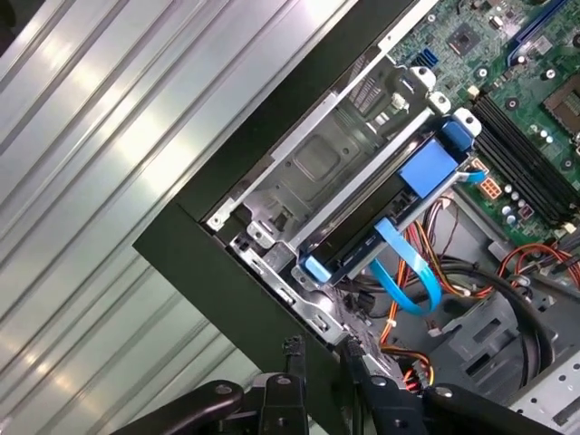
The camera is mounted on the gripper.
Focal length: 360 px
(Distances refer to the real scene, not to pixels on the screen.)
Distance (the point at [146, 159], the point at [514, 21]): 37.0 centimetres
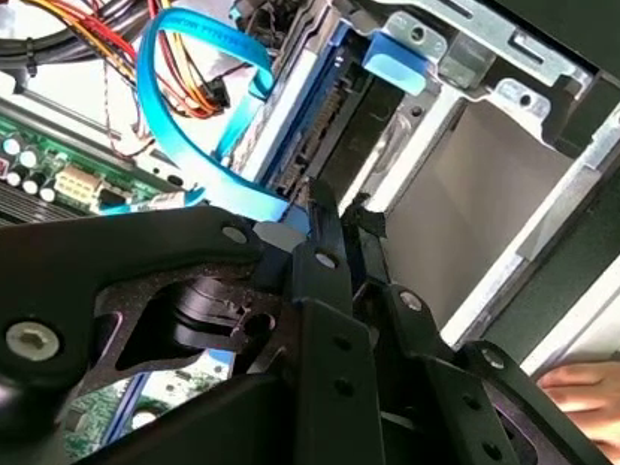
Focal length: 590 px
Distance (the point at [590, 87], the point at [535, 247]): 4.7 centimetres
